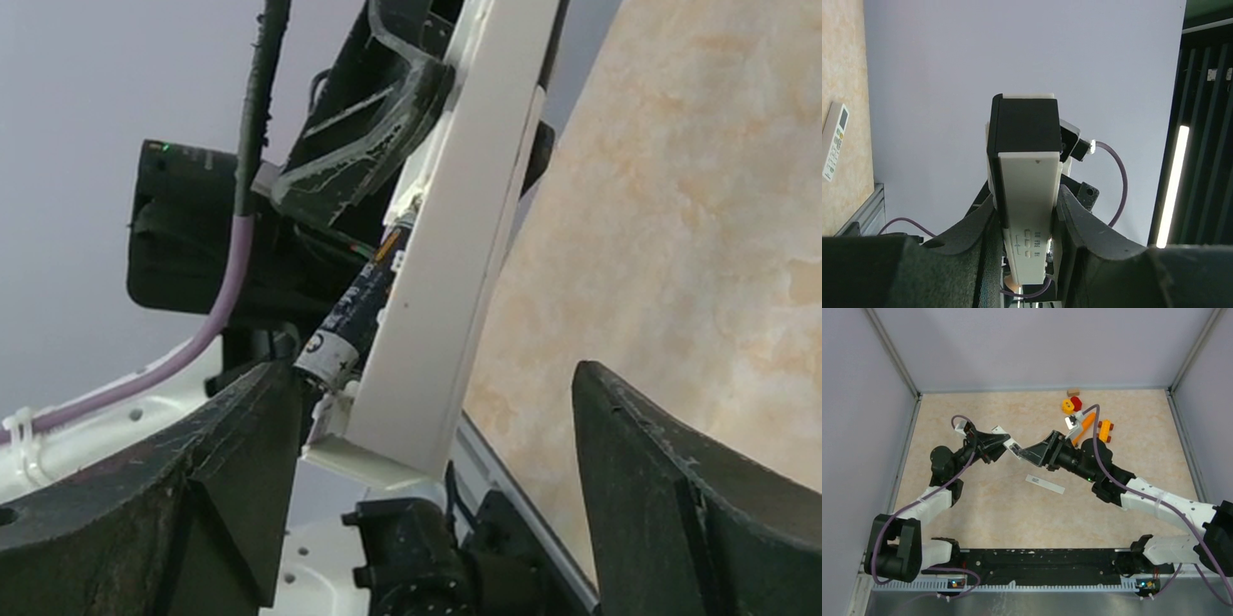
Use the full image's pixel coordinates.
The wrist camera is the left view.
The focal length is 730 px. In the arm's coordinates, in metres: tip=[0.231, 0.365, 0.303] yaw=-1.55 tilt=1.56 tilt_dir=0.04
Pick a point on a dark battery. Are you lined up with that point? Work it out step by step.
Dark battery: pixel (347, 322)
Going straight down, the gripper lands at: (432, 375)
Error right in the picture ≈ -0.006 m
Error up in the picture ≈ 0.010 m
Picture right, in the arm's axes = (cos(yaw), sin(yaw)) = (cos(-1.55), sin(-1.55)) = (0.021, -1.000)
Picture up, in the arm's axes = (-sin(yaw), cos(yaw)) = (1.000, 0.021)
Move = error right · picture right + error up · picture up = -0.006 · (0.021, -1.000) + 0.010 · (1.000, 0.021) = (0.010, 0.006) m
Target = tip + move = (0.231, 0.365) + (0.010, 0.006) = (0.241, 0.371) m
Distance to move = √(0.010² + 0.006²) = 0.012 m
Lined up (within 0.02 m)? 0.012 < 0.02, so yes
